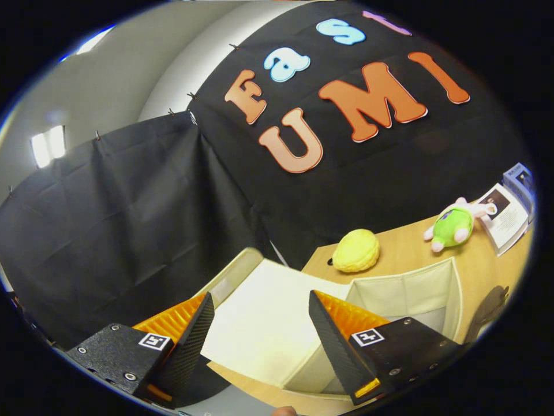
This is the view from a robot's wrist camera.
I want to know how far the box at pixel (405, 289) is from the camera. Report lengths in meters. Roughly 0.25 meters
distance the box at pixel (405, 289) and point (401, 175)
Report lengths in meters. Roughly 0.55 meters
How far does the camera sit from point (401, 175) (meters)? Roughly 0.62 meters
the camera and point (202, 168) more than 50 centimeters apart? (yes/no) Yes
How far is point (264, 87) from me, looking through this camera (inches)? Roughly 30 inches
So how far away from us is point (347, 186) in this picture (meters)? Roughly 0.78 meters
